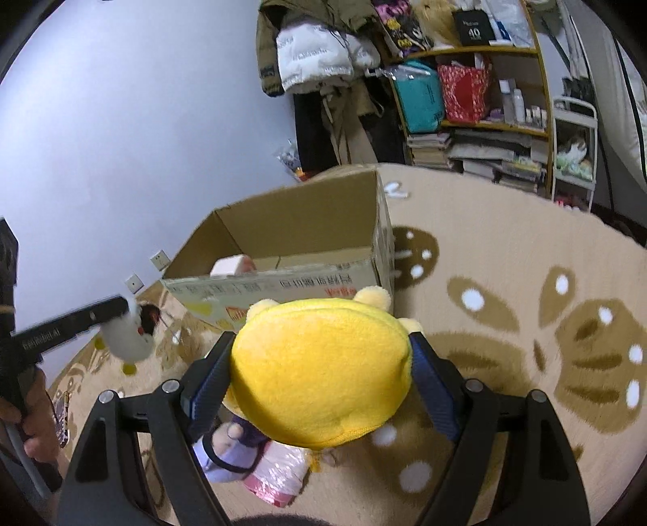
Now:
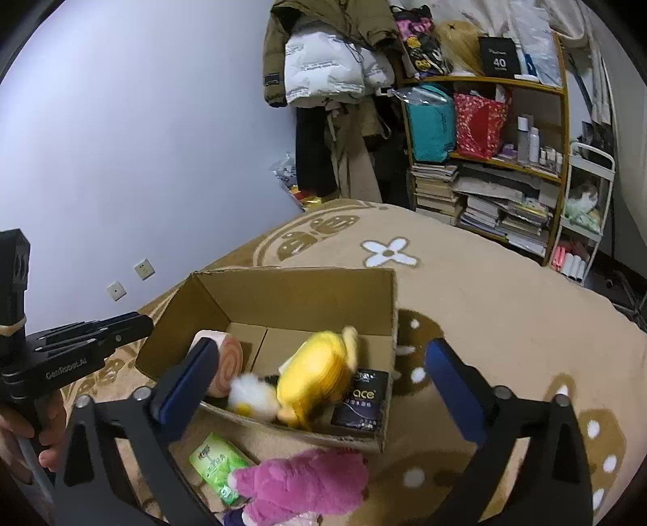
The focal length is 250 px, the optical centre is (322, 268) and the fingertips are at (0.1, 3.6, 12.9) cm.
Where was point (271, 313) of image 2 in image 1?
[280, 238]
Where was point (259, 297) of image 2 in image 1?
[270, 222]
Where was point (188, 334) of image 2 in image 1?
[208, 265]
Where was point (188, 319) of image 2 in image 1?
[207, 252]
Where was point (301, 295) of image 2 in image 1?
[305, 211]
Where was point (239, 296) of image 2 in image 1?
[252, 226]
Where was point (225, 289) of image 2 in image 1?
[240, 221]
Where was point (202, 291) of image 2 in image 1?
[221, 226]
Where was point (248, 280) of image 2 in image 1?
[258, 205]
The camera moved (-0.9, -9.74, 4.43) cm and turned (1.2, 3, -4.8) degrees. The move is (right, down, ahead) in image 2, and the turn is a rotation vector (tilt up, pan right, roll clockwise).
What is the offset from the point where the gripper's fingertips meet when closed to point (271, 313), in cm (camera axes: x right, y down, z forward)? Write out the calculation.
Same point in image 1: (280, 238)
Lens distortion: small
With the camera's turn undone = (280, 238) rotated by (-1.2, -3, 4.8) degrees = (269, 239)
Parallax in y = 239 - 313 = -74 px
Pixels from centre = 239 - 268 = -29 px
Depth = (focal length * move down - pixels from centre * move ahead) / parallax = (250 * (-9.74) - (-29) * 4.43) / (-74) = (-2435 - (-128.47)) / (-74) = -2306.53 / (-74) = 31.2 cm
Right of the camera: about -6.5 cm
Down from the camera: about 5.8 cm
Offset = (right, down, depth) - fingertips = (-6.5, 5.8, 31.2) - (0.1, 3.6, 12.9) = (-6.6, 2.2, 18.3) cm
Between the fingers? no
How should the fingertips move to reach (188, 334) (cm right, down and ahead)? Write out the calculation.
Same point in image 1: (208, 265)
Lens distortion: too large to triangulate
Depth by eye: about 27.2 cm
Right of the camera: about -16.7 cm
Down from the camera: about 8.2 cm
Offset = (right, down, depth) - fingertips = (-16.7, 8.2, 27.2) - (0.1, 3.6, 12.9) = (-16.8, 4.6, 14.3) cm
Between the fingers? no
